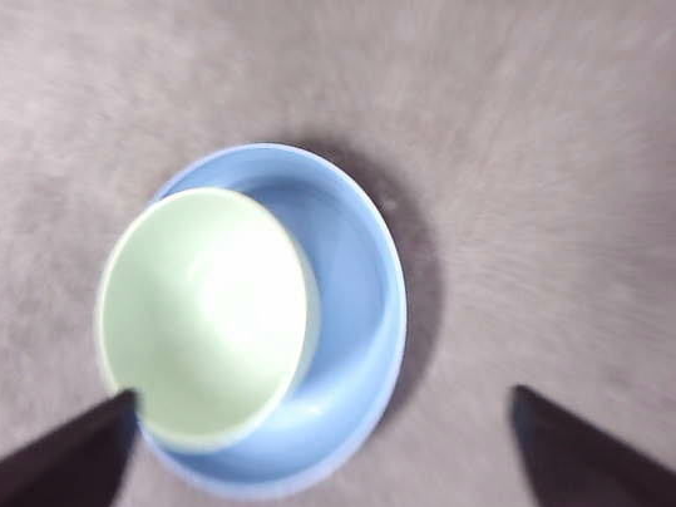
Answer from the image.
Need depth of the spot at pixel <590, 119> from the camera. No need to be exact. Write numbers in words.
Eleven inches.
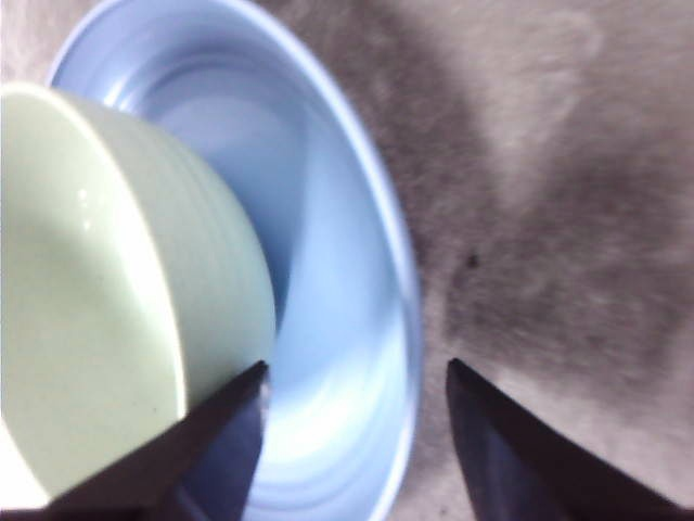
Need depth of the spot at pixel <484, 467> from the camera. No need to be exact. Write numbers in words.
Four inches.
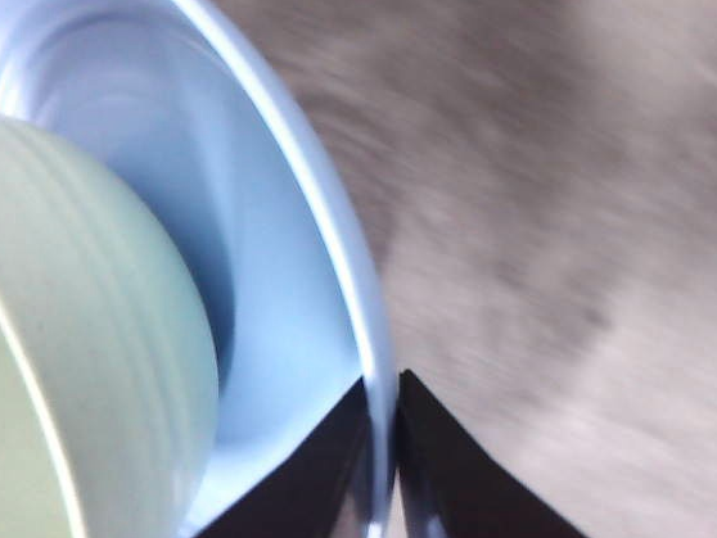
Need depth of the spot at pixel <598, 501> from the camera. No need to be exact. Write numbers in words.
Six inches.
